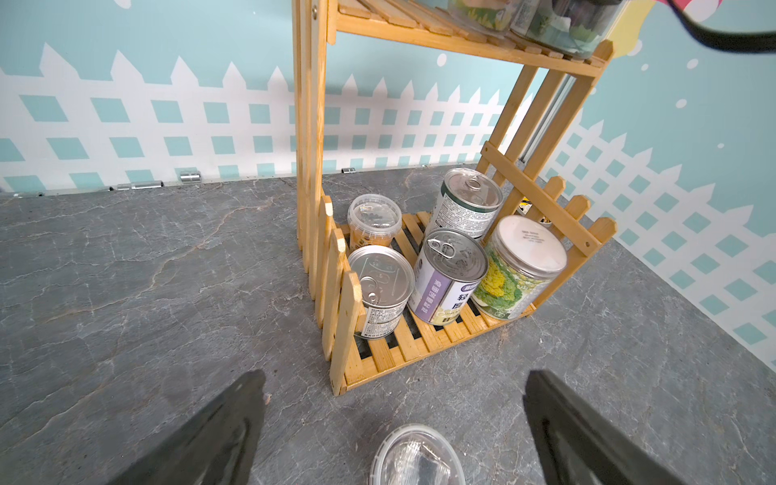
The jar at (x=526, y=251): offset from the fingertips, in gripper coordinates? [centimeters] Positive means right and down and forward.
[14.9, 6.3, 19.9]
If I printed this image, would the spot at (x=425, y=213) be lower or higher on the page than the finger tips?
Higher.
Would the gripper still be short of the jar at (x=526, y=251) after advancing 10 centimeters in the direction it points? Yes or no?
Yes.
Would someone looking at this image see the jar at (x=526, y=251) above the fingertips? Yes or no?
Yes.
